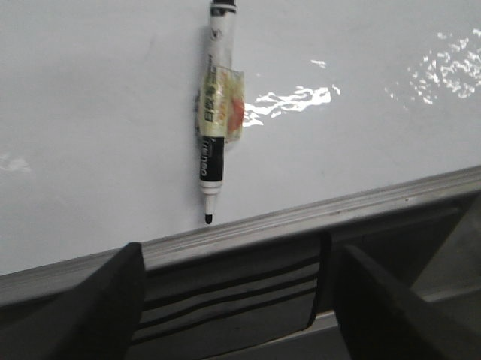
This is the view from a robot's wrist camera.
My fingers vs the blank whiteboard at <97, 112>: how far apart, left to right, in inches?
Left 3.4 in.
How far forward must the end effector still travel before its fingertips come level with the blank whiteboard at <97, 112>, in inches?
5.2 in.
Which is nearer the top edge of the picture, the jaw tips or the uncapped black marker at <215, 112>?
The uncapped black marker at <215, 112>.
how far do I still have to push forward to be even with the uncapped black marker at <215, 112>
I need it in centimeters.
11.6 cm.
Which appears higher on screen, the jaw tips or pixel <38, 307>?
The jaw tips.
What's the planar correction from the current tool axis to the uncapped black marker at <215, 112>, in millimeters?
Left 13 mm / up 24 mm.
